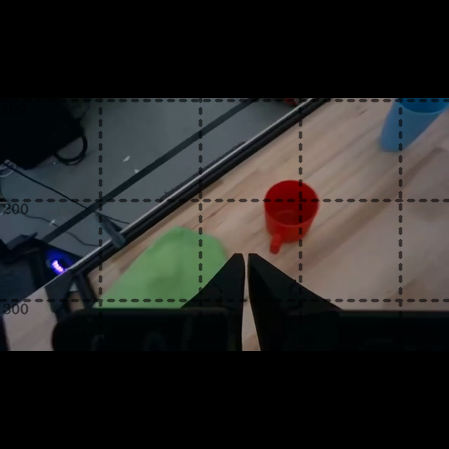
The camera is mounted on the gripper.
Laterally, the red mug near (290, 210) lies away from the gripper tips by 11.4 centimeters to the right.
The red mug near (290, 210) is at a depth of 44.2 centimeters.
